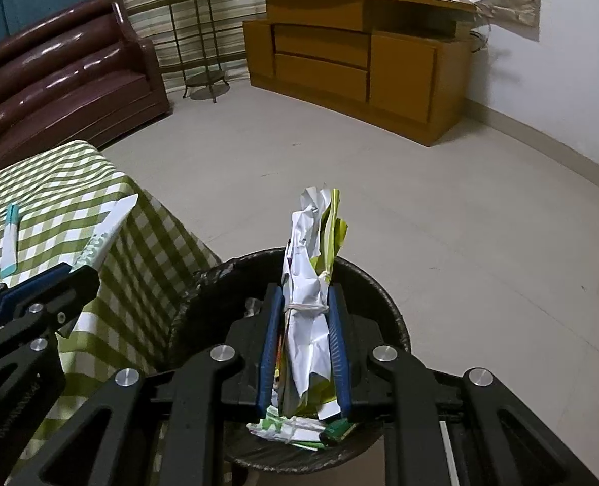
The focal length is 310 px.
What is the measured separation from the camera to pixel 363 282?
0.982 feet

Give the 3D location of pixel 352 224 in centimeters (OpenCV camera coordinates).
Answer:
(17.3, -6.1, 102.0)

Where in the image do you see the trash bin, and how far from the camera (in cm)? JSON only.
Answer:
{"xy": [383, 299], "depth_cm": 28.4}

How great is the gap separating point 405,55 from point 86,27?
6.869 feet

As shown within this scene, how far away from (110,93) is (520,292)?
2118 millimetres

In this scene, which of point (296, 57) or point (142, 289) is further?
point (296, 57)

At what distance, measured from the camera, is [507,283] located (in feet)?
2.62

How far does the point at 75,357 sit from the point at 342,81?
1.56 metres

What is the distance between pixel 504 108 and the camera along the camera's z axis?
1.31 metres

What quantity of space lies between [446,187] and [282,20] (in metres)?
1.20

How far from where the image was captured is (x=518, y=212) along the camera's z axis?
39.03 inches

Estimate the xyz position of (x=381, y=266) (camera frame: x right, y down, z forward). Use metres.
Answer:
(0.238, 0.071, 0.894)

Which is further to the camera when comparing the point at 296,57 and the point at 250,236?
the point at 296,57

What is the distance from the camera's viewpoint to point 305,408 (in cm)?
9.3

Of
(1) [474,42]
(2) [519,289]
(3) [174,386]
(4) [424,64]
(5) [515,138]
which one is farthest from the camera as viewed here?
(5) [515,138]

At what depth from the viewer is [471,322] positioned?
0.73 meters

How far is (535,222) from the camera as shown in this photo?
94.9 centimetres

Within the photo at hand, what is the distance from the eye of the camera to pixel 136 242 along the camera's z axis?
26.8cm
